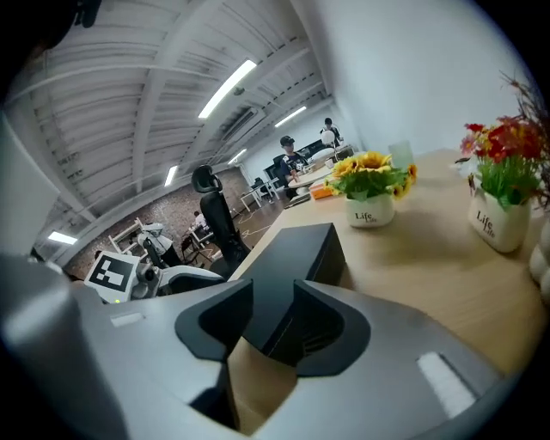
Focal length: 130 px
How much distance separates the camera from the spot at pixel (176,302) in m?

0.053 meters

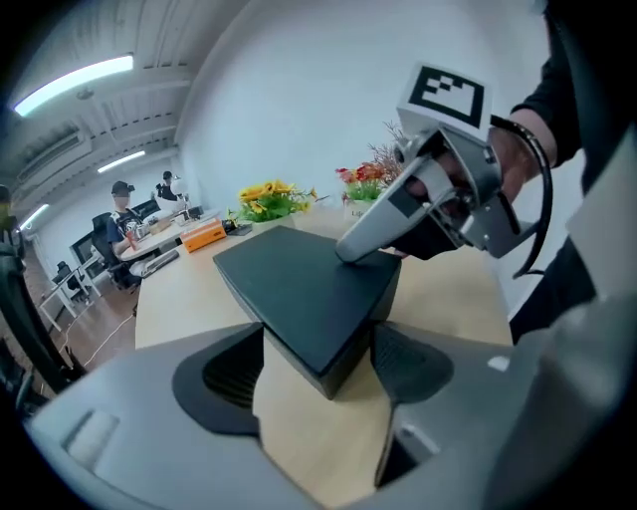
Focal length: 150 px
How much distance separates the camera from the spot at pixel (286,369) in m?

0.147 meters

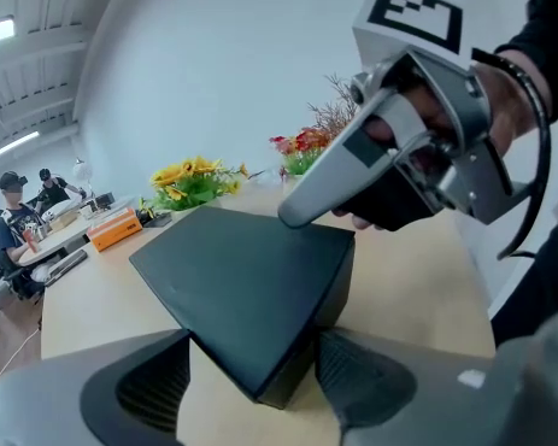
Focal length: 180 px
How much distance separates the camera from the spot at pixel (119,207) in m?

0.918 meters

